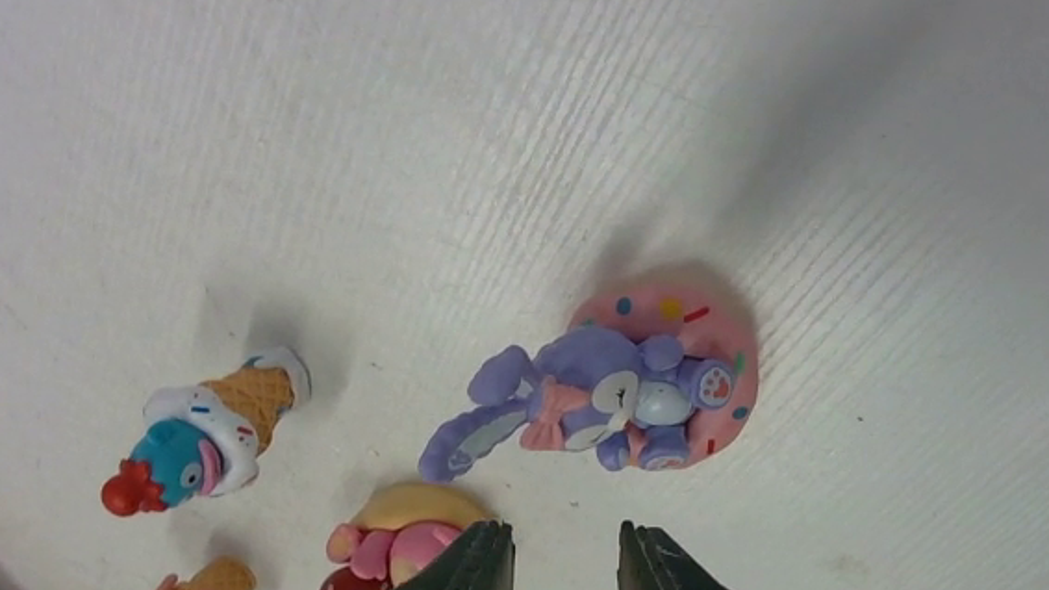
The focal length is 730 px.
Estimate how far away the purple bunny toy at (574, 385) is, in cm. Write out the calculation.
True size ≈ 3.3 cm
Opposite edges: (572, 332), (578, 450)
Apparent size = √((578 − 572)² + (450 − 332)²) = 118 px
Depth = focal length × true size ÷ apparent size = 730 × 3.3 ÷ 118 = 20.4 cm
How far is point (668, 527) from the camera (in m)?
0.268
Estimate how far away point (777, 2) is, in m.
0.180
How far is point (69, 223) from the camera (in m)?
0.265
